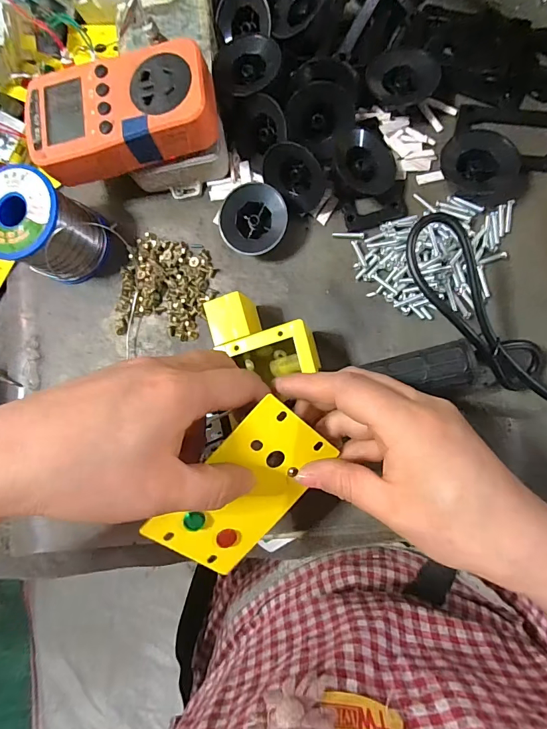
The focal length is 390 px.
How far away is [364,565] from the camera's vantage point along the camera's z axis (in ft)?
0.998

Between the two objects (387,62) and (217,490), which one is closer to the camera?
(217,490)

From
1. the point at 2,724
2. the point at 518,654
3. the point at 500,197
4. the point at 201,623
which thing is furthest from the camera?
the point at 2,724

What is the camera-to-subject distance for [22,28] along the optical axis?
301mm

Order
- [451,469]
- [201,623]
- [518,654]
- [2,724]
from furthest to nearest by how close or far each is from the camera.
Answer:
1. [2,724]
2. [201,623]
3. [518,654]
4. [451,469]

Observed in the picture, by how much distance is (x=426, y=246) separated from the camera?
27.2 centimetres

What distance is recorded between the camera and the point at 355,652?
0.671ft

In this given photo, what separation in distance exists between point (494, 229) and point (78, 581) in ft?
4.172

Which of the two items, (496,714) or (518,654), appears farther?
(518,654)

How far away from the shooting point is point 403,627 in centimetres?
23.0

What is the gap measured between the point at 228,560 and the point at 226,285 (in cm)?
18.9

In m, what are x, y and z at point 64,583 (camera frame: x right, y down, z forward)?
(-0.575, 0.602, 1.085)

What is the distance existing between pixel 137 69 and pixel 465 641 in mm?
406

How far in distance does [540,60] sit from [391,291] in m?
0.193

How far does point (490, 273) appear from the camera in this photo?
0.273 meters

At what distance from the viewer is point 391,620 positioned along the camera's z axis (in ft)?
0.759

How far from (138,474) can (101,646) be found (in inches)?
49.54

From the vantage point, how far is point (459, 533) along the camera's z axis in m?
0.163

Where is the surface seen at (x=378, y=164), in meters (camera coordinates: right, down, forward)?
(0.074, -0.140, 0.276)

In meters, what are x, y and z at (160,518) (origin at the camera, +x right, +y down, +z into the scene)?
(-0.057, 0.078, 0.200)

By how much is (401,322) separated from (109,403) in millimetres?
203

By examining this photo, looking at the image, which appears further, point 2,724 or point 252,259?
point 2,724

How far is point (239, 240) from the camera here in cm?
28.4
